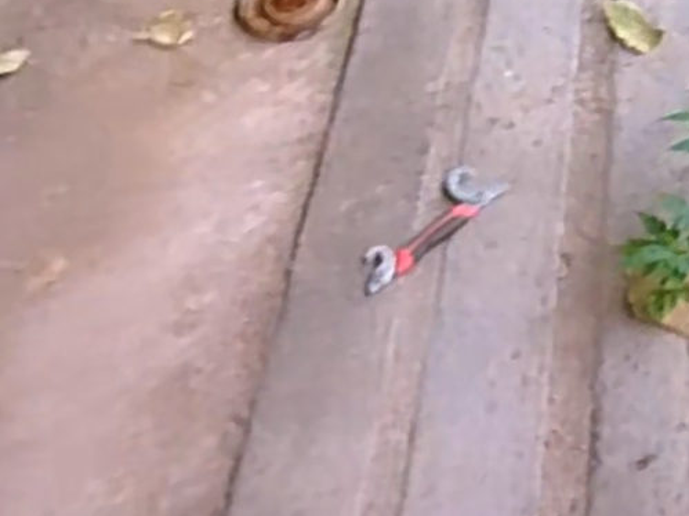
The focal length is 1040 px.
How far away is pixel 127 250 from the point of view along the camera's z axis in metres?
1.11

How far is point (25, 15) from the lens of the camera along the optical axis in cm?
134.2

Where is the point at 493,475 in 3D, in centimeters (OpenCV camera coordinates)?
(12.6, 18.2, 87.9)

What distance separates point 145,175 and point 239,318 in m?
0.23

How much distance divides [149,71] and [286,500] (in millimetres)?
581

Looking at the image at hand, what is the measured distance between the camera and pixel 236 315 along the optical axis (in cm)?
103.0

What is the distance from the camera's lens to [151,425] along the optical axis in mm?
990

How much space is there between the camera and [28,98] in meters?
1.27

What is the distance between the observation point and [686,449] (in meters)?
0.86

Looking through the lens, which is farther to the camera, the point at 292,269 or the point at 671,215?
the point at 292,269

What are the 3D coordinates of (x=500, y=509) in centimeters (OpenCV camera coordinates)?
(12.9, 20.7, 86.1)

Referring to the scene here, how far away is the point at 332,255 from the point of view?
3.374 ft

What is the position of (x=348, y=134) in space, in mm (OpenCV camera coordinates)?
(6, -132, 1120)

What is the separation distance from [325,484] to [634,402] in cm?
27.3

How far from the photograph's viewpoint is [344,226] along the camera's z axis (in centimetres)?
104.5

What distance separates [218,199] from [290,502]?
0.35m

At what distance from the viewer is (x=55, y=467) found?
0.99 m

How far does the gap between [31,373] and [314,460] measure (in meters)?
0.30

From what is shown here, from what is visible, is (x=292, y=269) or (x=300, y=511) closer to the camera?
(x=300, y=511)

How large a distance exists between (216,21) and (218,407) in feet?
1.70

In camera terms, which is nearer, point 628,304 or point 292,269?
point 628,304
